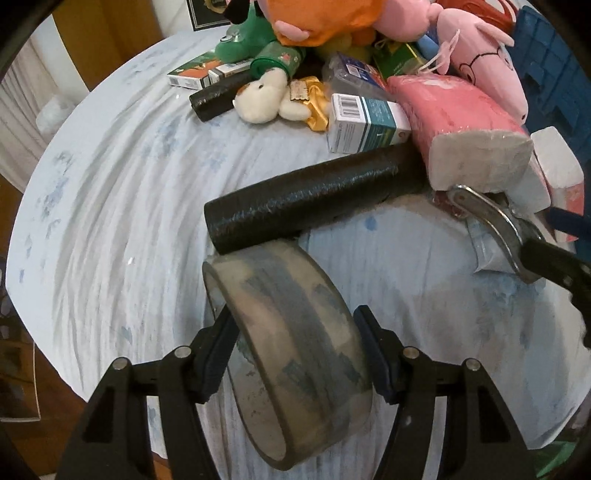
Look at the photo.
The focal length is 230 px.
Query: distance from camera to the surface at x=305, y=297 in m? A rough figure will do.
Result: 0.09 m
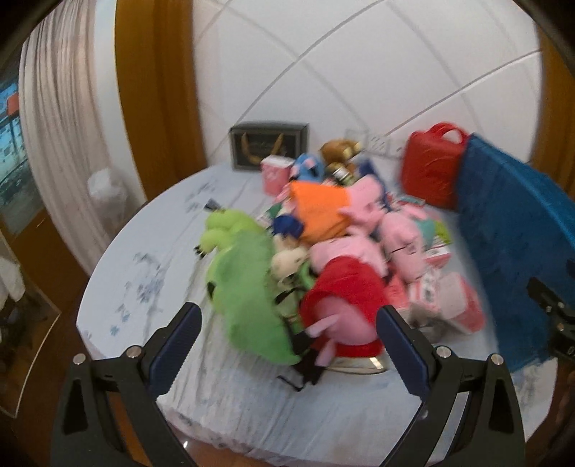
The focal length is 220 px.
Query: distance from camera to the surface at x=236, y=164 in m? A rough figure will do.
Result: 0.81 m
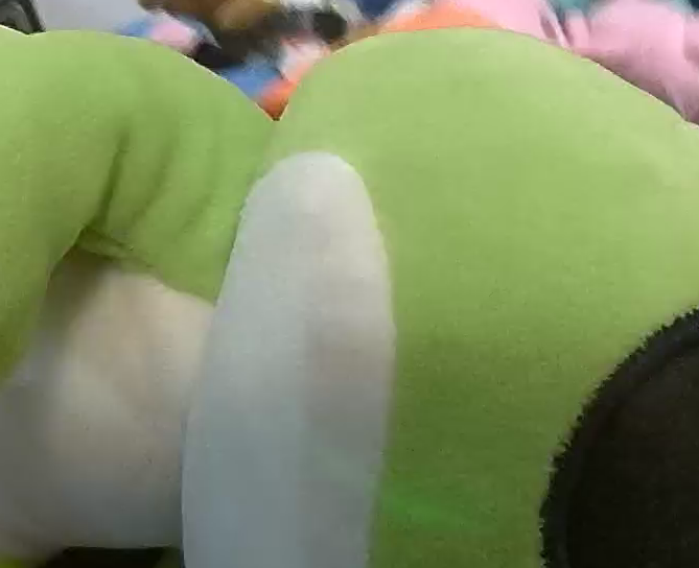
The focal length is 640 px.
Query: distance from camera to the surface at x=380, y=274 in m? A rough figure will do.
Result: 0.06 m
